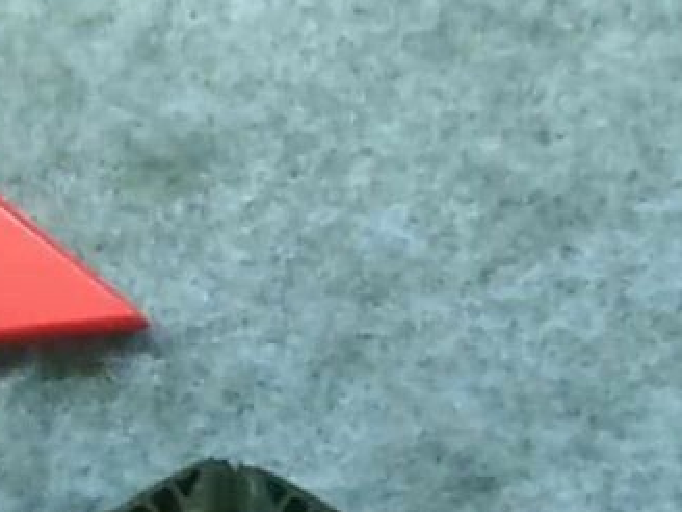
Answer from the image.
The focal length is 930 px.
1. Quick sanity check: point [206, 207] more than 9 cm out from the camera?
Yes.
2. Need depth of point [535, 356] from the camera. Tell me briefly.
13.8 cm from the camera.
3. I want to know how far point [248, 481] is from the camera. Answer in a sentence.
That's 11.9 cm.
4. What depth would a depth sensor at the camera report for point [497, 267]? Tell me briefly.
About 14.1 cm.
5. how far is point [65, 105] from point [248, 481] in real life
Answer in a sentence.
They're about 6.7 cm apart.
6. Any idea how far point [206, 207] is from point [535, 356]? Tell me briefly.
About 5.4 cm.
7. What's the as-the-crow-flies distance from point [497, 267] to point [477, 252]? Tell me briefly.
Estimated: 0.4 cm.
